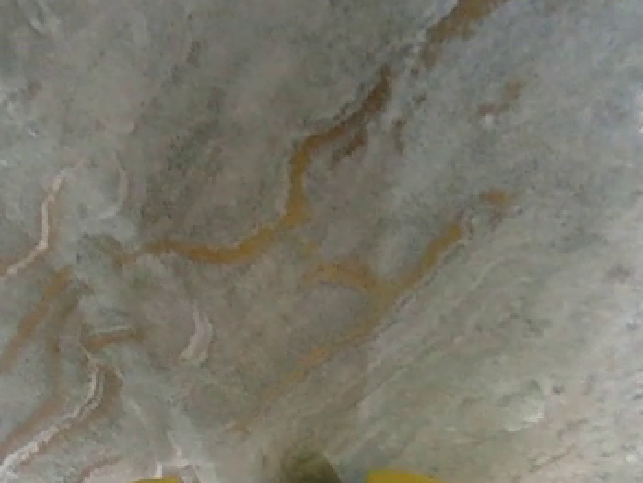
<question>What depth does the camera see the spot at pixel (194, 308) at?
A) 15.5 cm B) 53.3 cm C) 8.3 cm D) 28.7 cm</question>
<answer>C</answer>
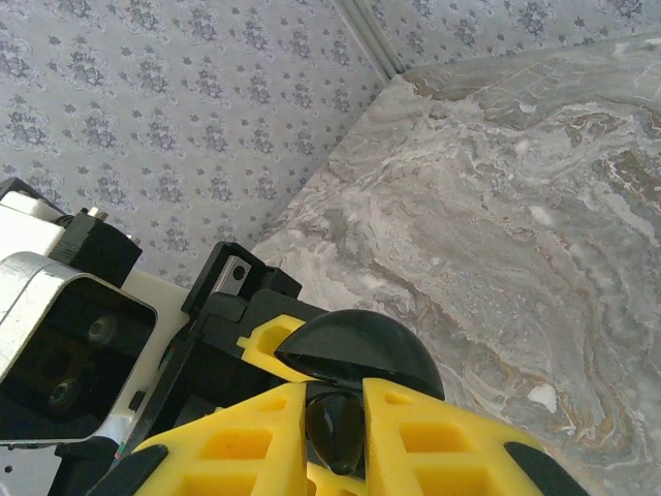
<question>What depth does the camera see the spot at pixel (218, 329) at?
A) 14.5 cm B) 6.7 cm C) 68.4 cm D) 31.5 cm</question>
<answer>A</answer>
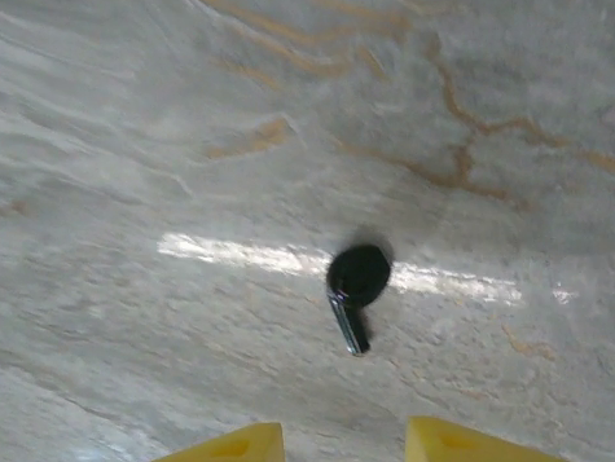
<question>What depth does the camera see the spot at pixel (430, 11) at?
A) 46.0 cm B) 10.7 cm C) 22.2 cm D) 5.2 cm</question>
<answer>B</answer>
